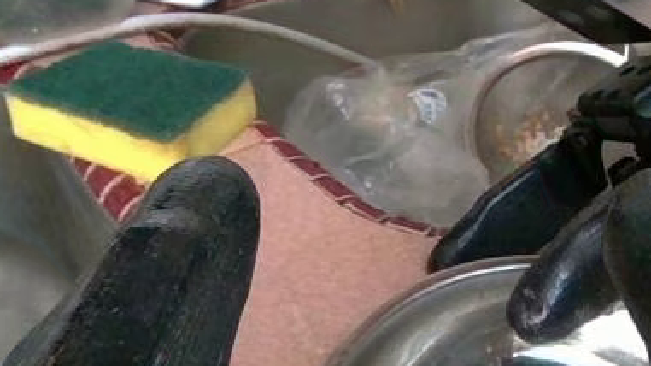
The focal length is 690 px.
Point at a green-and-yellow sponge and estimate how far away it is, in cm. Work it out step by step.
Location: (123, 108)
Edges: (11, 85), (237, 134)
Apparent span = √((237 - 11)² + (134 - 85)²) = 231 px
True span ≈ 10.5 cm
Depth = focal length × true span / apparent span = 690 × 10.5 / 231 = 31.4 cm
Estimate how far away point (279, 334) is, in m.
0.227
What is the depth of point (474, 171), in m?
0.497
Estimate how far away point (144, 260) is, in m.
0.072
